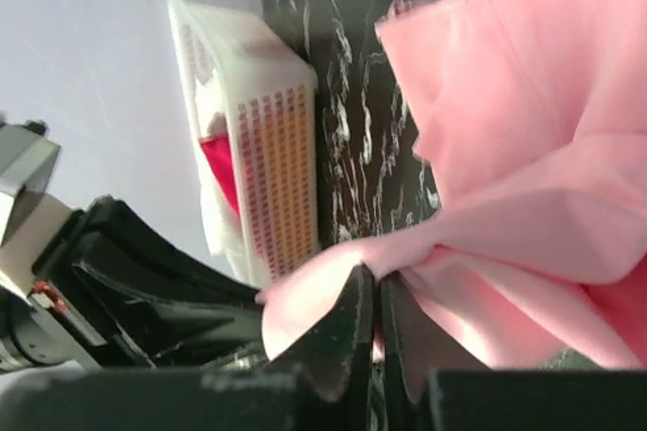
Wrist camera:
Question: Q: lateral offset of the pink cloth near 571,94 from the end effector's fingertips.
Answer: Right: 8.7 cm

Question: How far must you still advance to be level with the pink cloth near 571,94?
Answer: Roughly 10.8 cm

